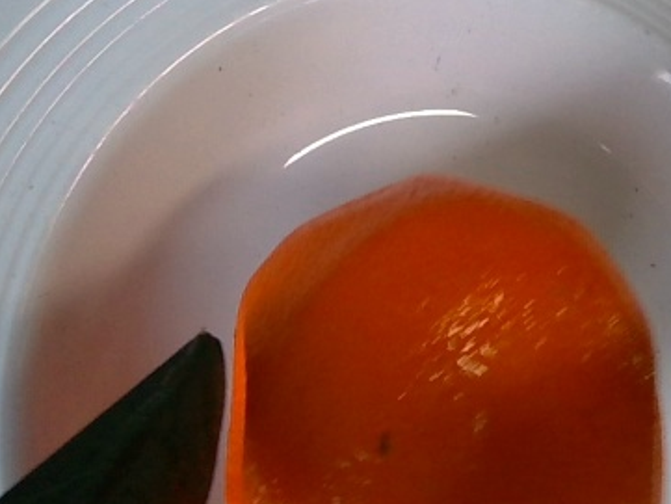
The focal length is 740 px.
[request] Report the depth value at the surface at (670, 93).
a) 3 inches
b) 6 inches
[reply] b
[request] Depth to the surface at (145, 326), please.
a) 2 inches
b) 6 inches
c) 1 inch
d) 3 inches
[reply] b
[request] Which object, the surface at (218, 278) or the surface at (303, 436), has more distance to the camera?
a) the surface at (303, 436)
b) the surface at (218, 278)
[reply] b
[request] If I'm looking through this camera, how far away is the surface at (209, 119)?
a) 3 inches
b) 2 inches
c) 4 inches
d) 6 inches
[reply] d
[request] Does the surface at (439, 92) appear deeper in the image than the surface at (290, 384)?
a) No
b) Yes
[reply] b
